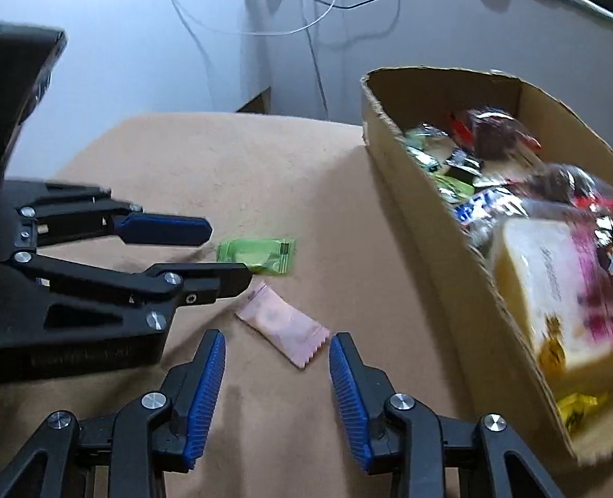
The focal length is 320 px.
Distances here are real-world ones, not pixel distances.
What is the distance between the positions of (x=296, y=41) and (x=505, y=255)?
673 millimetres

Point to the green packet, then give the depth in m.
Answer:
(257, 254), 0.186 m

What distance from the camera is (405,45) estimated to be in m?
0.518

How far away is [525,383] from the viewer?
71 millimetres

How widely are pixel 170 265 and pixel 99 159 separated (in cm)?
27.5

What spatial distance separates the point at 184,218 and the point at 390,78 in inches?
7.15

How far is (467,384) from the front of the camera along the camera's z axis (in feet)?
0.402

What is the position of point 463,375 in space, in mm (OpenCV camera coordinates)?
(73, 56, 127)

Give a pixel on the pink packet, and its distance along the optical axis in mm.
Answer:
(284, 328), 155 mm

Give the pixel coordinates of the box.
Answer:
(455, 263)

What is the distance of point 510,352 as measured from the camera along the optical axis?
80 millimetres

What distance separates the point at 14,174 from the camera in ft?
0.853

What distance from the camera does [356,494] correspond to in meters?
0.100

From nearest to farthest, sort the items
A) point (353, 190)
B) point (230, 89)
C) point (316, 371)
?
point (316, 371) < point (353, 190) < point (230, 89)

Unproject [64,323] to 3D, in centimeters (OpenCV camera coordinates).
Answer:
(-7.4, 2.3, 7.7)

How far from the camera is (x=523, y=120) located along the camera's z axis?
0.232m

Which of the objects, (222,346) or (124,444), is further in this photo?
(222,346)

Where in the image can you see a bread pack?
(571, 310)

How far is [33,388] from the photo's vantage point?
5.12 inches

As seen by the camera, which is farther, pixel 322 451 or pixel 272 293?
pixel 272 293

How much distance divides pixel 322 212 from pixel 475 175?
0.362ft
